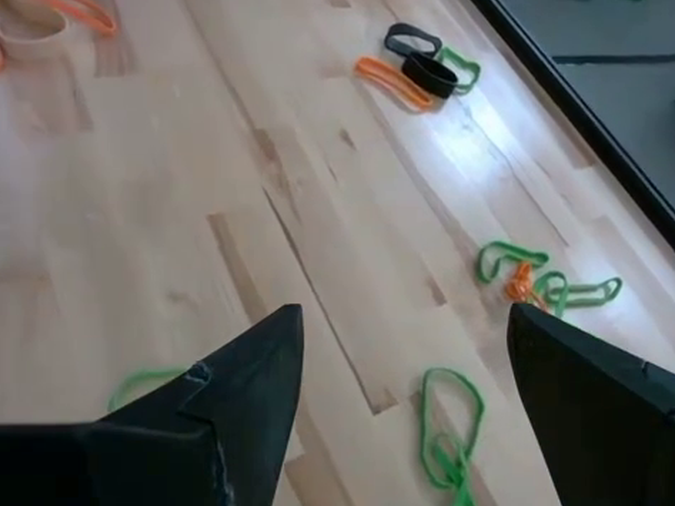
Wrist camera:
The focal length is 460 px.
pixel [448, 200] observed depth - 37.0 cm
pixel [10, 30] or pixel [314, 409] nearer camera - pixel [314, 409]
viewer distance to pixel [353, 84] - 40.8 cm
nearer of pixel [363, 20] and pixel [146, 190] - pixel [146, 190]
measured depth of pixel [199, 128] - 33.4 cm
